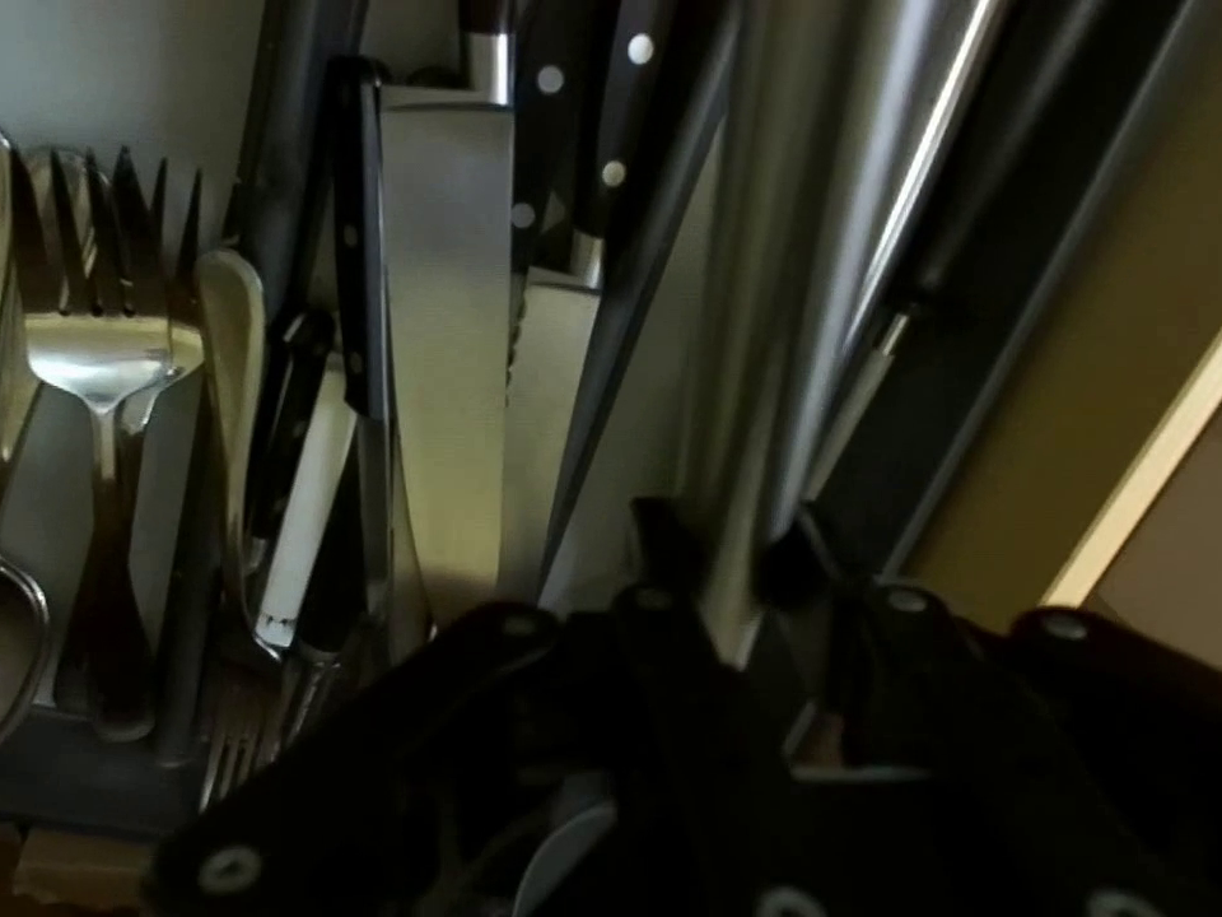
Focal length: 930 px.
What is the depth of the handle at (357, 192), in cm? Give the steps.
Real span ≈ 10.4 cm
Edges: (354, 57), (363, 415)
Span in the image = √((363 - 354)² + (415 - 57)²) = 358 px
Depth = focal length × real span / span in the image = 930 × 10.4 / 358 = 27.0 cm
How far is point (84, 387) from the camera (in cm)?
29.1
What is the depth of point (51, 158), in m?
0.27
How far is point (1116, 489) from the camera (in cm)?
24.8
